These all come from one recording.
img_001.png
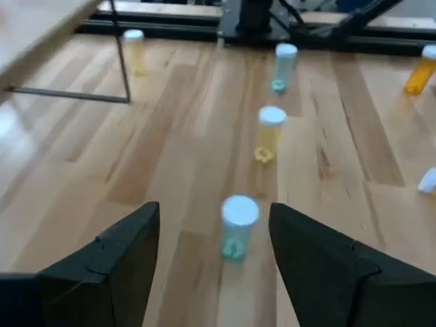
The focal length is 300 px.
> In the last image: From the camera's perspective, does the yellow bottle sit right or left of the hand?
right
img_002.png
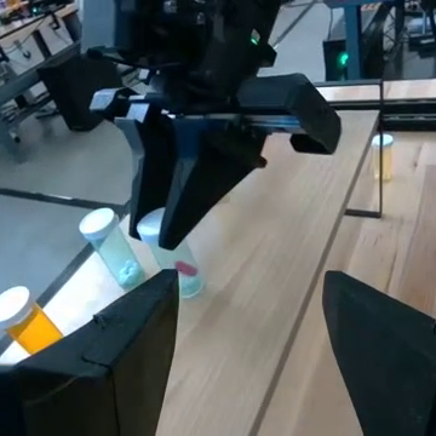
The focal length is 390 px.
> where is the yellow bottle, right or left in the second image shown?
left
